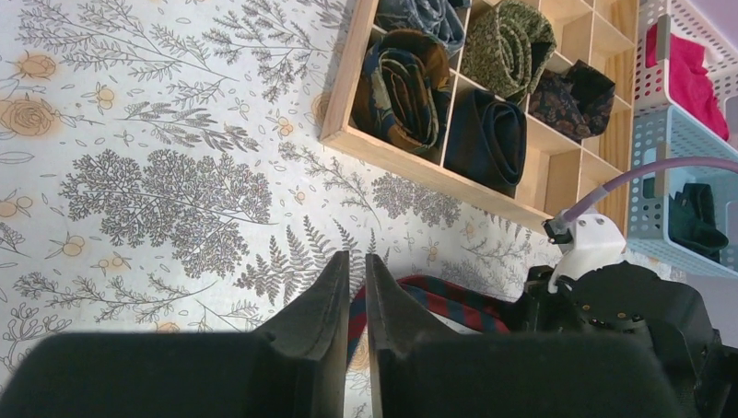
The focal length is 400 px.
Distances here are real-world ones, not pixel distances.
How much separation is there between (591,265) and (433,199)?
6.75 inches

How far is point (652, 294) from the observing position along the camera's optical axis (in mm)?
248

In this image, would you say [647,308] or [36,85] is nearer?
[647,308]

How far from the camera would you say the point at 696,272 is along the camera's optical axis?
27.10 inches

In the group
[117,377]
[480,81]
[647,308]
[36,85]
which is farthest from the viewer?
[480,81]

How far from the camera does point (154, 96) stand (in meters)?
0.321

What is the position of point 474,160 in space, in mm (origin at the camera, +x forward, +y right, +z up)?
(417, 110, 51)

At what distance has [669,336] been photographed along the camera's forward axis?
23.3 cm

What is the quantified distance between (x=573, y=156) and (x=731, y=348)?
0.994ft

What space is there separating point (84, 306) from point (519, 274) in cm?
45.6

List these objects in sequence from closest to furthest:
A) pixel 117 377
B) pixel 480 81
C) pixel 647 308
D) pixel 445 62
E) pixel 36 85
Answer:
pixel 117 377 < pixel 647 308 < pixel 36 85 < pixel 445 62 < pixel 480 81

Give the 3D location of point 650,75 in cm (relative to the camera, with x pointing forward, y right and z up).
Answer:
(60.1, 42.7, 20.2)

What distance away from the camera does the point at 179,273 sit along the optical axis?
1.036 feet

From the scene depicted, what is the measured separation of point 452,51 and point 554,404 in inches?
16.42

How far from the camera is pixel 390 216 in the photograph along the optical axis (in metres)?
0.419

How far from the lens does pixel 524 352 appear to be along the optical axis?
0.033 m

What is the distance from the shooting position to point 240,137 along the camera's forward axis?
1.153 ft

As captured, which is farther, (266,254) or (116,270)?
(266,254)

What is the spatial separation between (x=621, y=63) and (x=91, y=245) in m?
0.734

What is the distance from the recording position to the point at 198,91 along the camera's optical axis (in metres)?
0.338

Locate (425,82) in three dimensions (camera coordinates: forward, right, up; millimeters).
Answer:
(378, 54, 121)

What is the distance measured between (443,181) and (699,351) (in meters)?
0.246

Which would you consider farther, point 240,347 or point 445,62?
point 445,62
